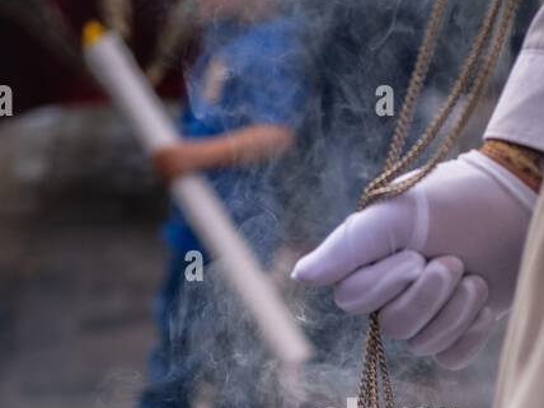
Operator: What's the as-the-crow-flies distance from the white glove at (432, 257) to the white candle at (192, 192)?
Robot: 4.8 feet
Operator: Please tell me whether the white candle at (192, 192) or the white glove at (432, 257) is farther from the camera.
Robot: The white candle
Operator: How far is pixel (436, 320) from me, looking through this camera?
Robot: 5.5 feet
